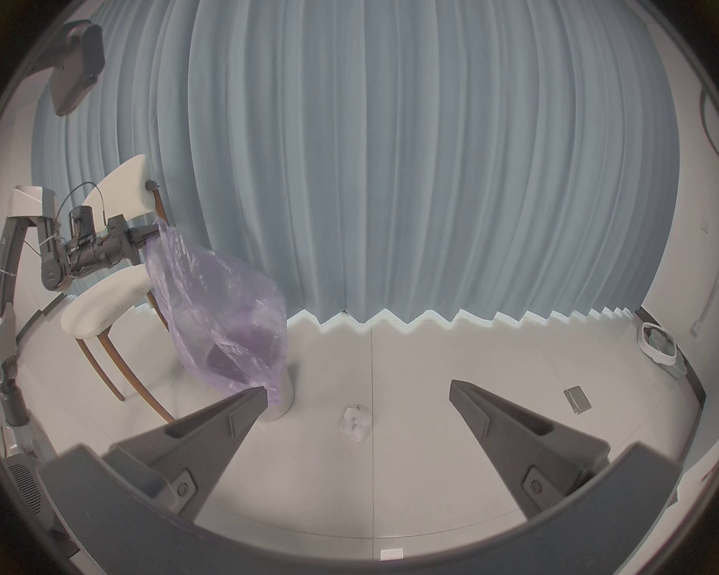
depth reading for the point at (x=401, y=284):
81.3 centimetres
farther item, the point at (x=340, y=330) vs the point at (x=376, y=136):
The point at (x=340, y=330)
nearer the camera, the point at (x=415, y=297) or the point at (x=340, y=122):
The point at (x=340, y=122)
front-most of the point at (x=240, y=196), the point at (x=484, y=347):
The point at (x=240, y=196)
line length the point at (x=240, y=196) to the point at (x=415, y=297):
80.5 centimetres
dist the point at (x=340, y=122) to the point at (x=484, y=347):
102.5 centimetres
